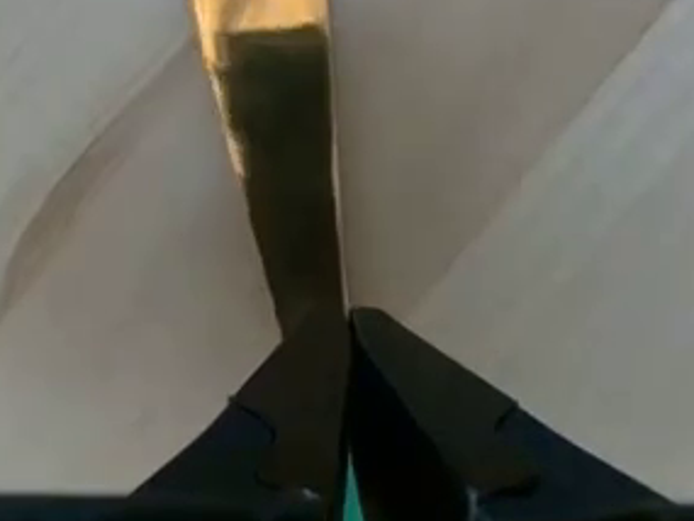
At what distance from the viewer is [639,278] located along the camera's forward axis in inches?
4.44

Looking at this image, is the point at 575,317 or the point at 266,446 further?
the point at 575,317

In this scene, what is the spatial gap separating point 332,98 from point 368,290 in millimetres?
27

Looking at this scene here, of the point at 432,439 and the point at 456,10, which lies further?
the point at 456,10

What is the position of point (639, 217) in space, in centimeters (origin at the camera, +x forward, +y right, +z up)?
(11.1, 3.9, 0.6)

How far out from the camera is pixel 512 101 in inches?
4.22

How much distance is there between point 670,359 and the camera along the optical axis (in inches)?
4.55

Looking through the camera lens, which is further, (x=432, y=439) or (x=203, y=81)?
(x=203, y=81)

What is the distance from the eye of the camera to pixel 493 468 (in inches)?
2.58

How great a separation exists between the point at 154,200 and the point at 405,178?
35mm

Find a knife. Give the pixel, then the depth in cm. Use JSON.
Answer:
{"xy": [254, 35], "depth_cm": 10.3}

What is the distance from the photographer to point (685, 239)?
0.11 m

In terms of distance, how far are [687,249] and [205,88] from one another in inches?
2.70

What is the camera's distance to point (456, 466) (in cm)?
6.6

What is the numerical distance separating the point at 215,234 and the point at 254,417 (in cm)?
4.3

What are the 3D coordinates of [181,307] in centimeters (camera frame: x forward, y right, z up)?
(11.2, -2.4, -0.7)

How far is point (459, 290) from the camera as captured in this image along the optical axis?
0.11 m

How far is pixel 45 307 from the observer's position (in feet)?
0.37
